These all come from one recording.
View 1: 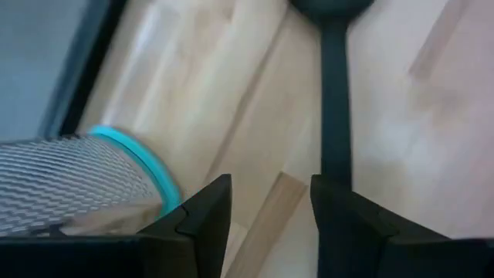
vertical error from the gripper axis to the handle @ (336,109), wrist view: up by 0.7 inches
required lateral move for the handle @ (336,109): right
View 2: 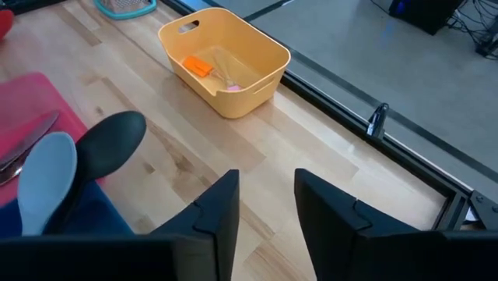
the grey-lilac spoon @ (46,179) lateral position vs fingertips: left by 8.5 inches
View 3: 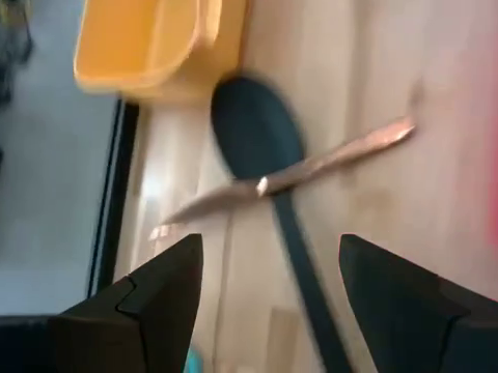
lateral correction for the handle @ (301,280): right
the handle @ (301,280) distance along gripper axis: 3.7 inches
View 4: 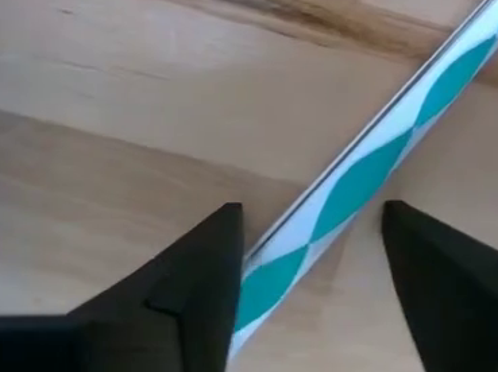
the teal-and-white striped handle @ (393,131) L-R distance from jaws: right by 0.5 inches
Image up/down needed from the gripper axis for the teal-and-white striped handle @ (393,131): up
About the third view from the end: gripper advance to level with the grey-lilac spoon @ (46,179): 5.0 inches
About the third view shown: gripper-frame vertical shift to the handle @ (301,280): down by 3.1 inches
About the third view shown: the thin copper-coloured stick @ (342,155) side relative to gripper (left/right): right
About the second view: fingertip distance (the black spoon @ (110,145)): 9.4 inches
